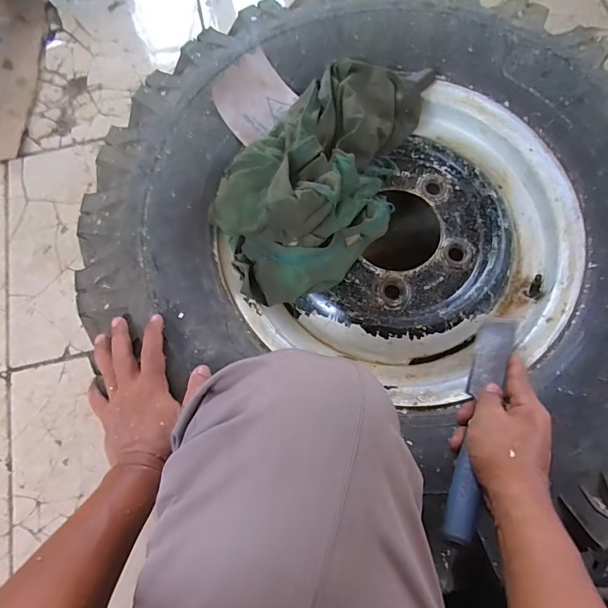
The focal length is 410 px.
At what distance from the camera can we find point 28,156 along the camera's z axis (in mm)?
775

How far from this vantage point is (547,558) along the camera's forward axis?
0.278 metres

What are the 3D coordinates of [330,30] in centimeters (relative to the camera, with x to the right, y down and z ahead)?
(3.6, -37.3, 56.4)

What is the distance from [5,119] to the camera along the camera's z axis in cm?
80.1

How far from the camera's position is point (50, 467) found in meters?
0.608

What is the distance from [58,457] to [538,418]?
63.3cm

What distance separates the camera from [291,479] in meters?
0.216

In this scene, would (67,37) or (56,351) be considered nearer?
(56,351)

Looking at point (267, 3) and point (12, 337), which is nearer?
point (267, 3)

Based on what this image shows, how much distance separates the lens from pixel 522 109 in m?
0.547

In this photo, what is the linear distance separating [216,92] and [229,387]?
1.357ft

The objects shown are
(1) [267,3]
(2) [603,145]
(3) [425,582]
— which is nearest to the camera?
(3) [425,582]

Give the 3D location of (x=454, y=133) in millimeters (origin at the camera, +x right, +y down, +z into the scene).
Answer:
(214, -243, 590)

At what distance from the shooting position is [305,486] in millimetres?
216

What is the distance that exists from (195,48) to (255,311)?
385 mm

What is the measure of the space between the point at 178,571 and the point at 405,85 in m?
0.572

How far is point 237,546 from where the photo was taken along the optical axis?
0.212 metres

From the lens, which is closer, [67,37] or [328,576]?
[328,576]

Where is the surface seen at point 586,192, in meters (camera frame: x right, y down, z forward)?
(0.347, -0.137, 0.509)

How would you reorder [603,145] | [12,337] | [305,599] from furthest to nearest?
[12,337] → [603,145] → [305,599]

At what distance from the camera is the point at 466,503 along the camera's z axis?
0.339 meters

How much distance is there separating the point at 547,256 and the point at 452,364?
0.621ft

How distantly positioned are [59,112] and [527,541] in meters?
0.993
